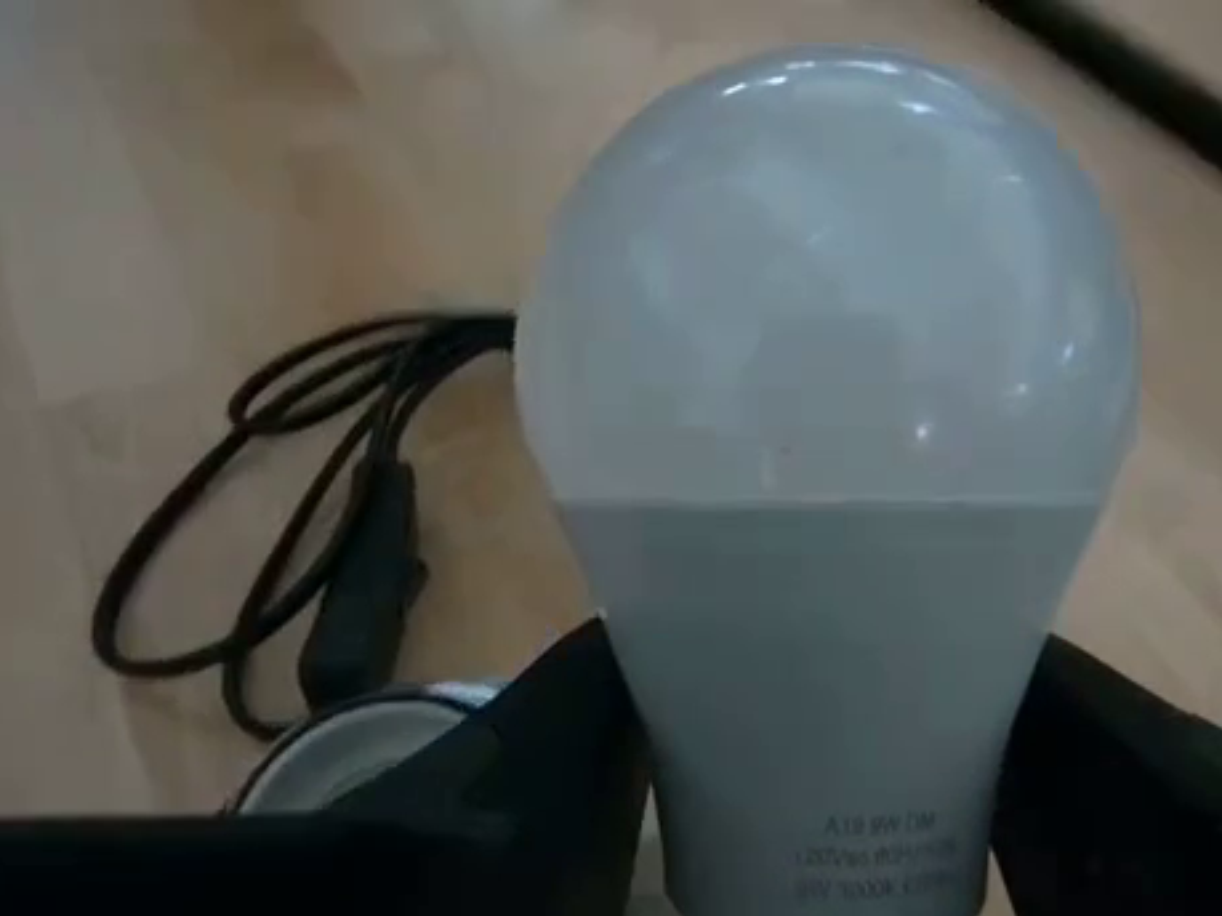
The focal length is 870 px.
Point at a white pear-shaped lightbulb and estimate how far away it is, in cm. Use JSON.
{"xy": [826, 456], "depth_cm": 6.3}
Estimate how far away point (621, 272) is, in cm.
6.6
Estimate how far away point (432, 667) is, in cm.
20.3
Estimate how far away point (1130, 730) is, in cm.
6.7
